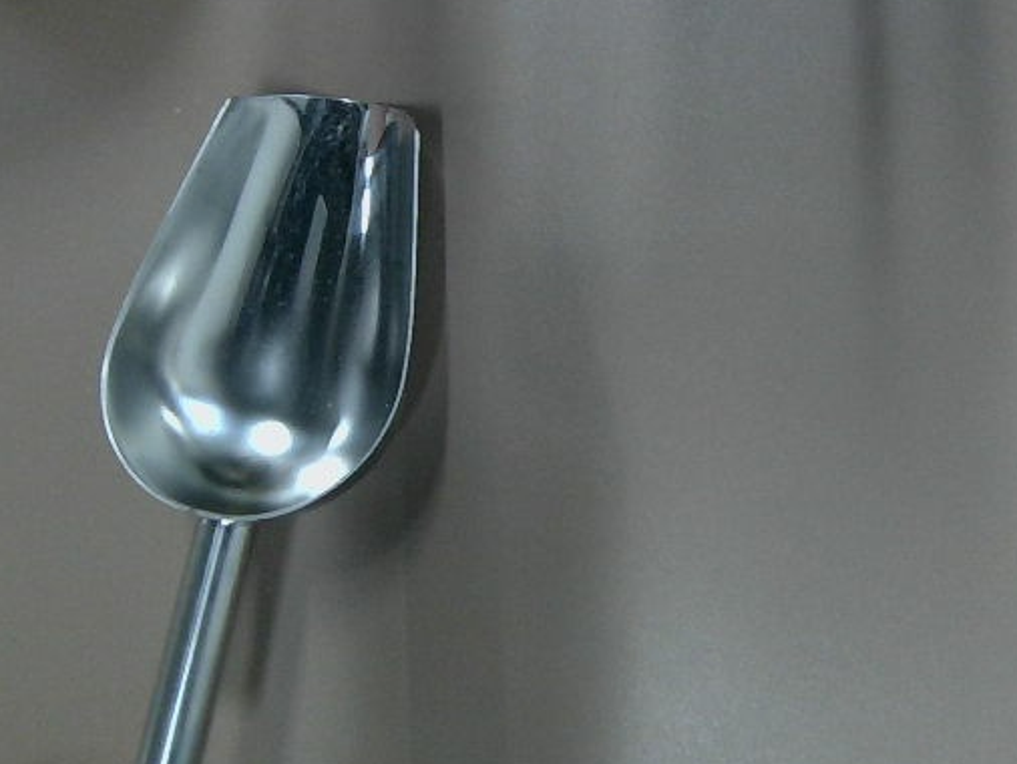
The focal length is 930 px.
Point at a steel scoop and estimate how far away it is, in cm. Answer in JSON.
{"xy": [266, 340], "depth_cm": 28.6}
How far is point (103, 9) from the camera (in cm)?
33.6
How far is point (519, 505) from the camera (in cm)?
31.7
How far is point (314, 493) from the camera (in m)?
0.29
